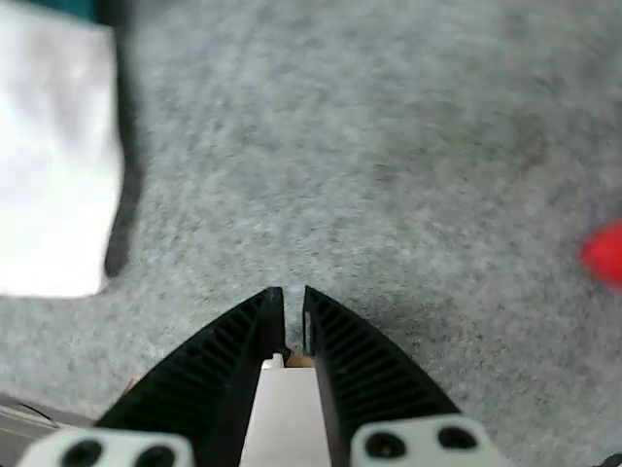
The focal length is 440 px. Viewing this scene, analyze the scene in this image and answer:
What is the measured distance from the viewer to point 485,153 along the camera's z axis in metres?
0.176

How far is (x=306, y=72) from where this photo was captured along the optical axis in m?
0.161

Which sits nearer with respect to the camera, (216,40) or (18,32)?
(18,32)

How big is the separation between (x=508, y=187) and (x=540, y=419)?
146 mm

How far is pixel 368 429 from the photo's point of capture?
7.4 cm

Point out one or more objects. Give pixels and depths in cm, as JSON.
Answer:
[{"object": "white cloth", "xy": [53, 157], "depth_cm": 14.7}]

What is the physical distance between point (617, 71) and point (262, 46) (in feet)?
0.427

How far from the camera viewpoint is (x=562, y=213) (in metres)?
0.188

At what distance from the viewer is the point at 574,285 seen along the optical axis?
0.205m

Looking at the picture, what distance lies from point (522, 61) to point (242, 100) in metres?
0.102

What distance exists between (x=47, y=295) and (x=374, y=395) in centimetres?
15.6

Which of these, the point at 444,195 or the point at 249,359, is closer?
the point at 249,359

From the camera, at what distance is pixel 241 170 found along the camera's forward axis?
0.587ft

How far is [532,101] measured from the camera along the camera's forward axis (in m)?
0.167

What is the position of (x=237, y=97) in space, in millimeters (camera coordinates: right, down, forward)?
(-23, -49, 165)

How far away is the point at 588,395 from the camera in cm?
23.8

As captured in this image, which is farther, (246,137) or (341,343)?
(246,137)

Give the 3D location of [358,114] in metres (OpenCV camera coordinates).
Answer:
(0.022, -0.043, 0.168)
